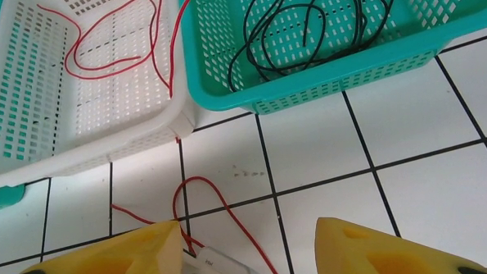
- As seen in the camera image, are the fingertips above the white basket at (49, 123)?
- No
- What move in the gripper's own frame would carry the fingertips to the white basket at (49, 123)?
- 264 mm left; 130 mm down; 322 mm forward
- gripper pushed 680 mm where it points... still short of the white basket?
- No
